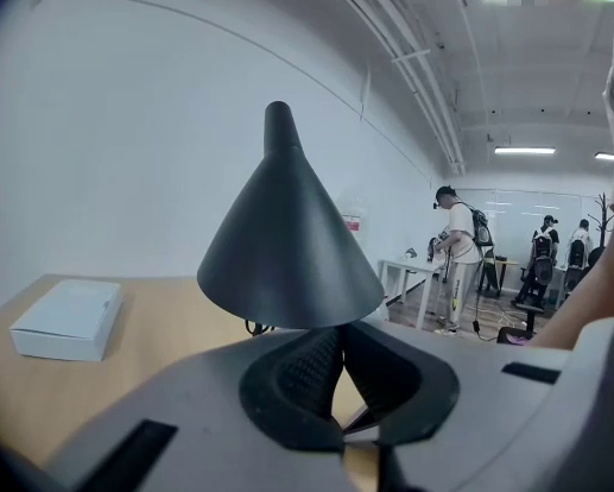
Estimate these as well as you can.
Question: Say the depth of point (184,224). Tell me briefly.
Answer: Roughly 798 millimetres.

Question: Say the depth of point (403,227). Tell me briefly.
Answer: Roughly 2236 millimetres.

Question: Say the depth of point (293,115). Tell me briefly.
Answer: Roughly 994 millimetres.

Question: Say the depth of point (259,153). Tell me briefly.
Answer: Roughly 939 millimetres.

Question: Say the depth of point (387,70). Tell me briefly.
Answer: Roughly 1492 millimetres.

